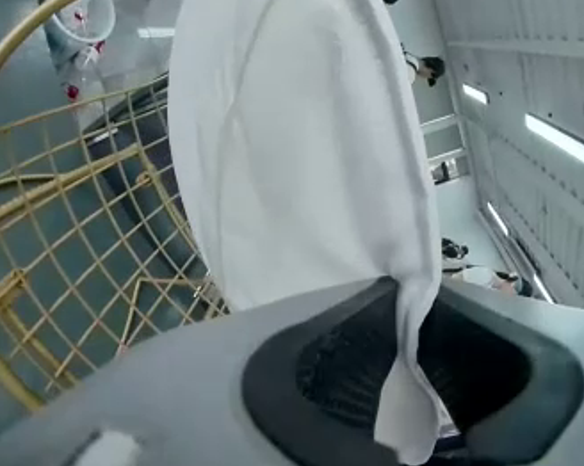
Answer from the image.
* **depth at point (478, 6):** 92.6 inches
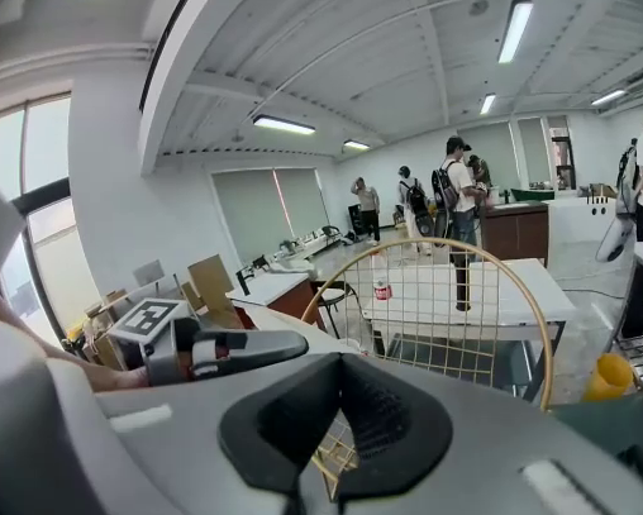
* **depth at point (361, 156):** 218.1 inches
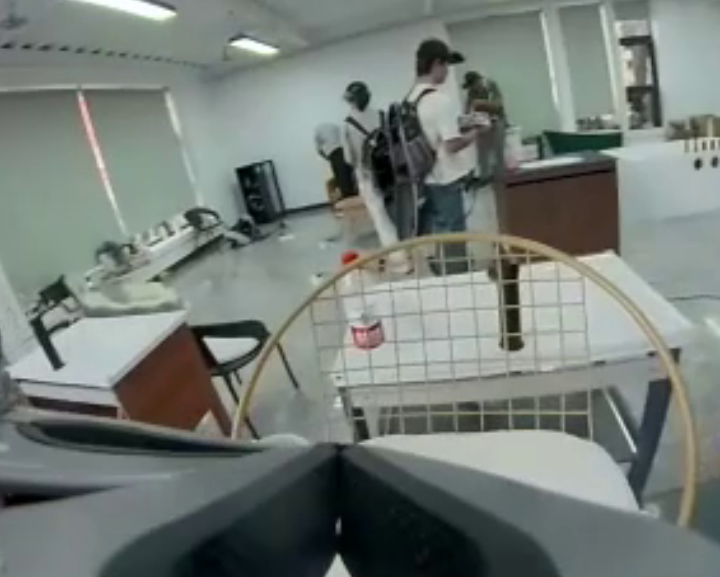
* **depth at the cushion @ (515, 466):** 18.1 inches
